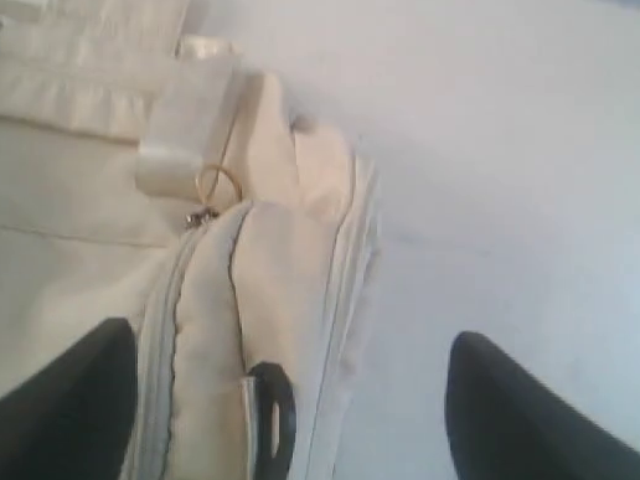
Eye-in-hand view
- please estimate depth for point (615, 422)
- 38.5 centimetres.
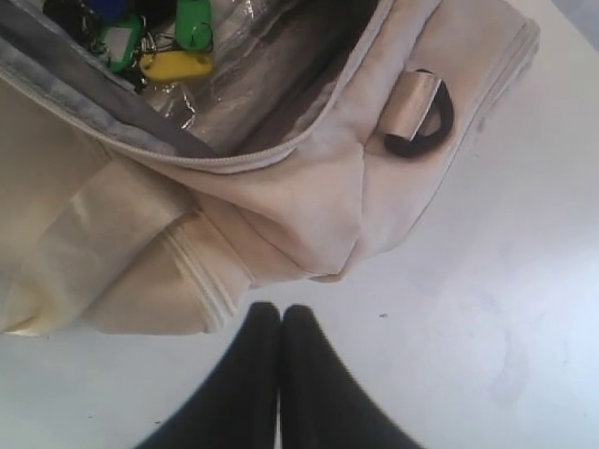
- please estimate depth for point (183, 84)
- 33.3 centimetres.
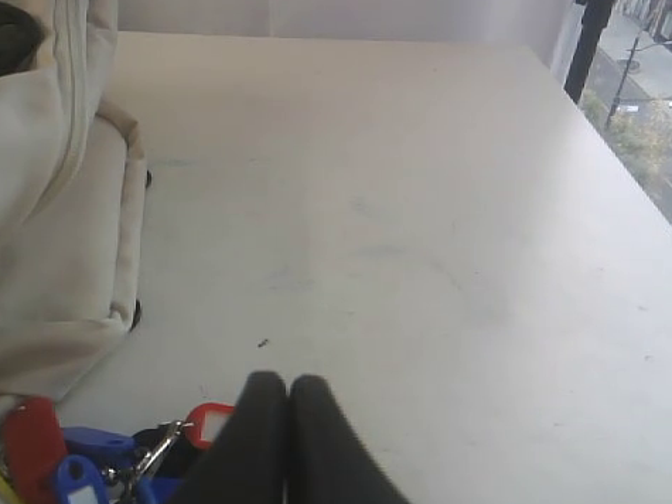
- please estimate depth for point (423, 494)
- 28.9 centimetres.
